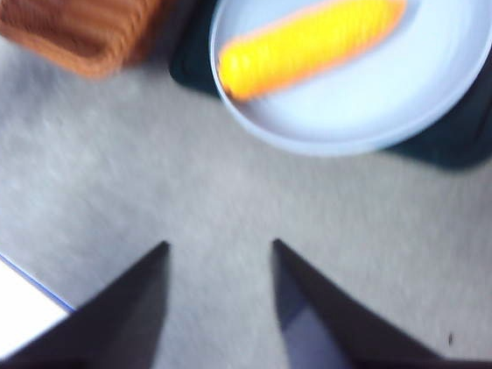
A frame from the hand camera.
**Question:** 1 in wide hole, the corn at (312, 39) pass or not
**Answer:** nope

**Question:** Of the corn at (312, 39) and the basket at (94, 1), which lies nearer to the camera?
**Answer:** the corn

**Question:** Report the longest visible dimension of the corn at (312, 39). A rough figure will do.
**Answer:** approx. 14 cm

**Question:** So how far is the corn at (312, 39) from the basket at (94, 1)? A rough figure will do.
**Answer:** approx. 27 cm

